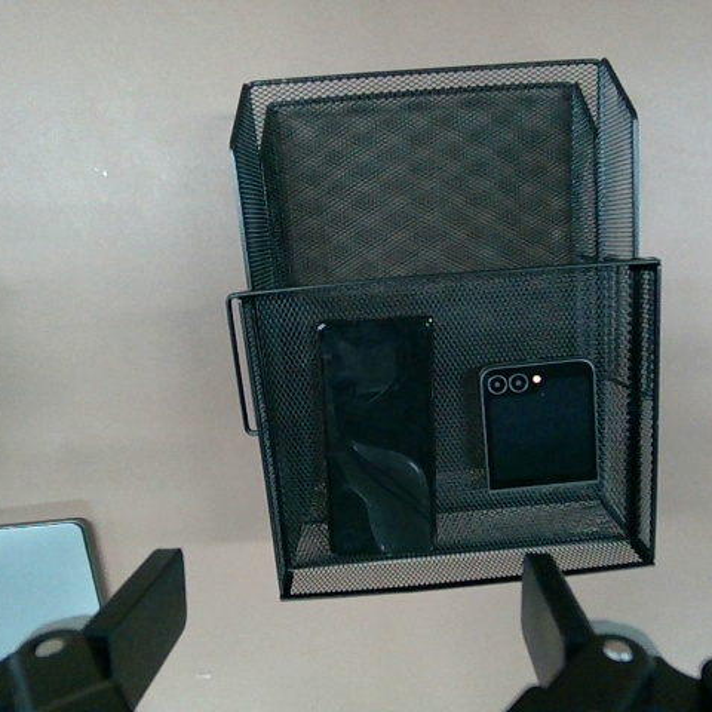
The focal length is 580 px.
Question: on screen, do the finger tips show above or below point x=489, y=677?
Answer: above

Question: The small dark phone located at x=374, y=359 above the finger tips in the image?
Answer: yes

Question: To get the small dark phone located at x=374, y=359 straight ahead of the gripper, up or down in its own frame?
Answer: up

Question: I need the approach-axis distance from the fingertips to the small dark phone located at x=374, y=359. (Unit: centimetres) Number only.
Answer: 19.2

